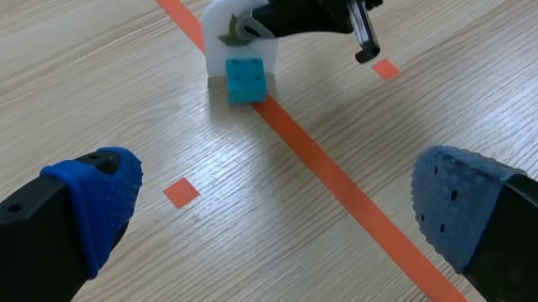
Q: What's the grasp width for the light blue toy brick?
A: ~3.2 centimetres
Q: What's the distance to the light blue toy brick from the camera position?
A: ~34.6 centimetres
